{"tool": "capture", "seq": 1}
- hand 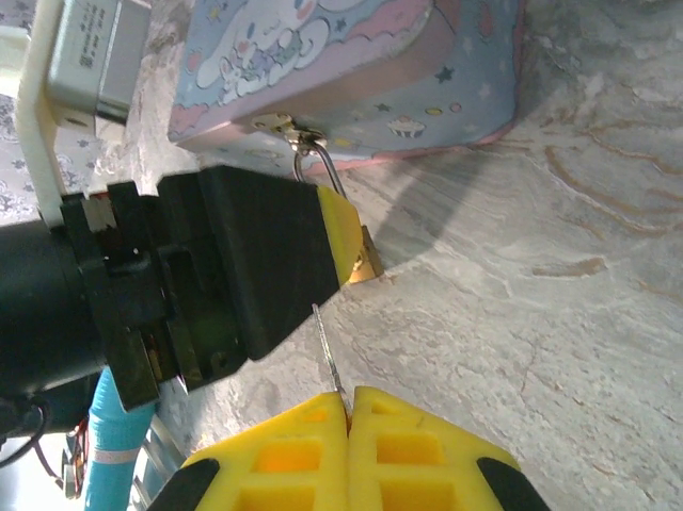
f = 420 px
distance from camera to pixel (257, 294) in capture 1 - 12.2 cm
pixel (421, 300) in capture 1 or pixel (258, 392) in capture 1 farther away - Pixel (258, 392) in capture 1
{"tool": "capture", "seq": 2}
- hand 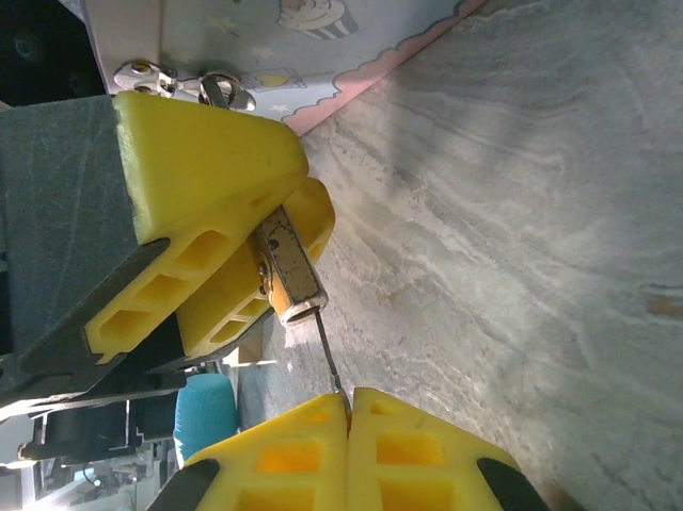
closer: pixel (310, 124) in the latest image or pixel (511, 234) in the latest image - Pixel (511, 234) in the latest image
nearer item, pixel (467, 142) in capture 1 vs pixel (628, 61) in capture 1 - Pixel (628, 61) in capture 1
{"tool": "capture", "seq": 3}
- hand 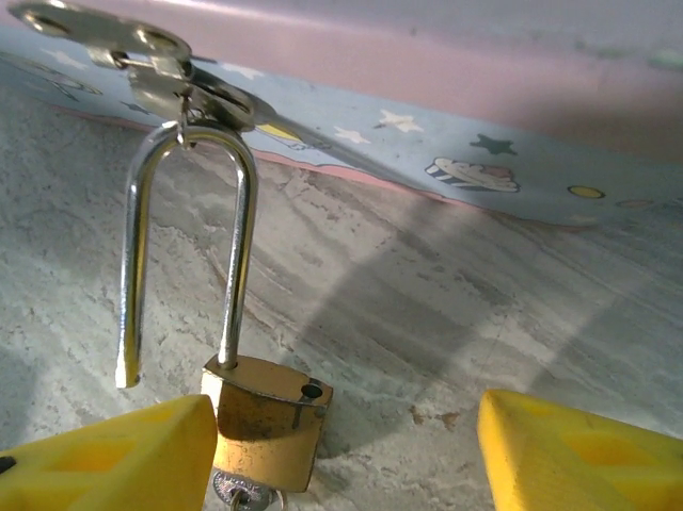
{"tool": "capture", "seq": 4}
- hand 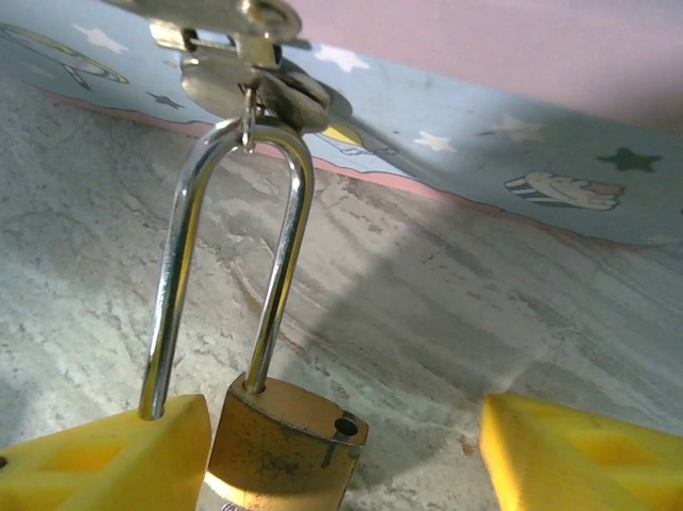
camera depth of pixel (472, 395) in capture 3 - 10.0 cm
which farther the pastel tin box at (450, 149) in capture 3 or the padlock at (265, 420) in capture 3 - The padlock
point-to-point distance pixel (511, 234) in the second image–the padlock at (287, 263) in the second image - 4.7 cm
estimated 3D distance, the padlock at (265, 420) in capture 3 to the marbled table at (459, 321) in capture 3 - 5.1 cm
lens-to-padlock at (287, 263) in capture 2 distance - 9.3 cm
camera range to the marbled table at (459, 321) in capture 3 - 10.2 cm
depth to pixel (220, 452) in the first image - 6.6 cm
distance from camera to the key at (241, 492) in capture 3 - 10.8 cm
